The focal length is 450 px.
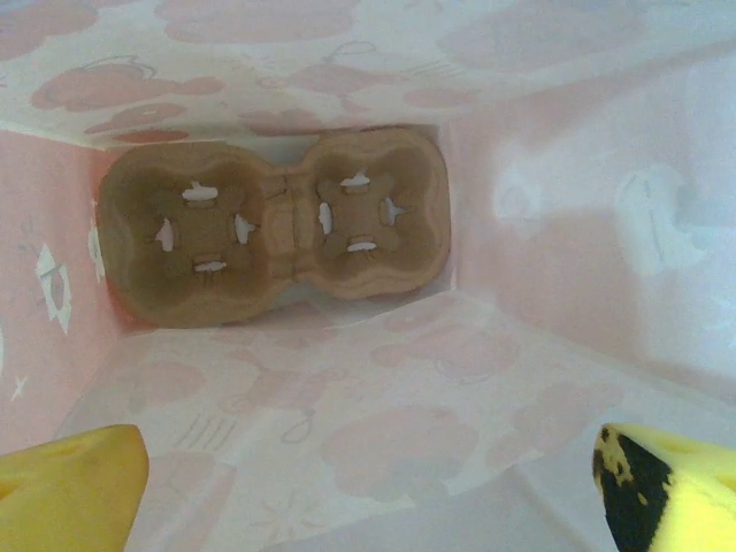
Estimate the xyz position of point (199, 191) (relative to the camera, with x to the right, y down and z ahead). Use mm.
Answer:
(-107, -57, 296)

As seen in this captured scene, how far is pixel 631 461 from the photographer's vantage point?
0.266 feet

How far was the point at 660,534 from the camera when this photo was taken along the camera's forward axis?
74 mm

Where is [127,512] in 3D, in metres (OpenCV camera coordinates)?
(-0.046, 0.046, 0.088)

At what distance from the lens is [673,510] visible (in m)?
0.07

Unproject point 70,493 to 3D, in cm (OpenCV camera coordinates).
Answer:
(-4.7, 3.5, 7.1)

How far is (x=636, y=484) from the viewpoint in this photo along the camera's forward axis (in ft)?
0.26

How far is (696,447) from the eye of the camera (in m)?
0.08

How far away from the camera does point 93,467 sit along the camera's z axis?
7.7cm

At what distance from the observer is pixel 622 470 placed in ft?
0.28

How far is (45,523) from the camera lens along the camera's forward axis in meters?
0.07

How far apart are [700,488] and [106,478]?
9.7 cm

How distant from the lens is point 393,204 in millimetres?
332
